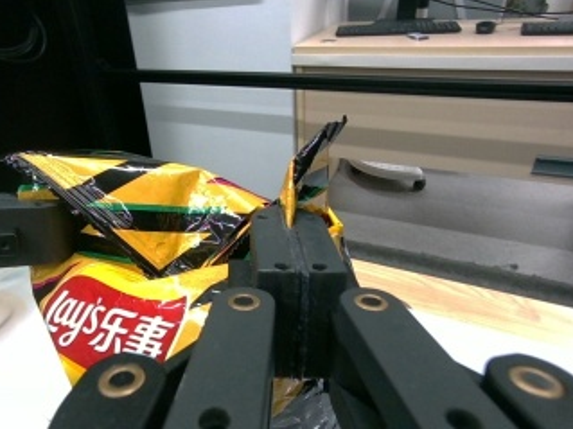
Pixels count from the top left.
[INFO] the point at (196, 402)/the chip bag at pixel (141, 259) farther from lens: the chip bag at pixel (141, 259)
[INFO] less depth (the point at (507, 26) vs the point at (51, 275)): the point at (51, 275)
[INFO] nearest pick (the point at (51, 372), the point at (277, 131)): the point at (51, 372)
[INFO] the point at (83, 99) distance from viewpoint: 144.3 cm
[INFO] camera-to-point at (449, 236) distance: 163.1 cm
